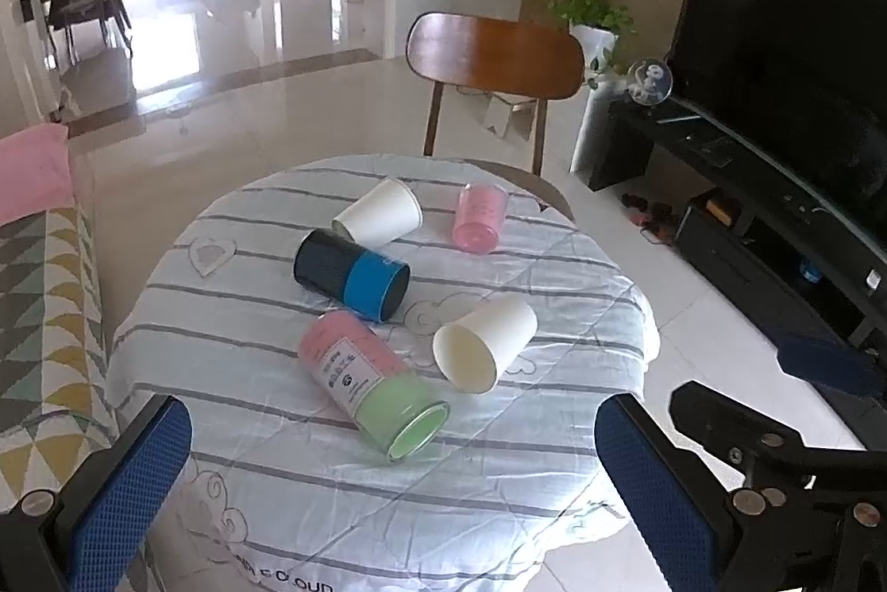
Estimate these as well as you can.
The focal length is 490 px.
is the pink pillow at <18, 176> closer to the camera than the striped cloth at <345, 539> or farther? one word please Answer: farther
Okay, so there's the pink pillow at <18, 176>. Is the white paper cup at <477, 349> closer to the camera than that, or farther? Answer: closer
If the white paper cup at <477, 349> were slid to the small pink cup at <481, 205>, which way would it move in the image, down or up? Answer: up
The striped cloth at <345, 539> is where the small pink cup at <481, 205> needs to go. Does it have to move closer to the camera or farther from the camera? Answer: closer
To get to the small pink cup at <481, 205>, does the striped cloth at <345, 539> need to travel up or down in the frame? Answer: up
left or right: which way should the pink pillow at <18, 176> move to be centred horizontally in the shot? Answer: right
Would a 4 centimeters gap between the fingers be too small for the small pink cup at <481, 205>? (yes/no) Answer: Yes
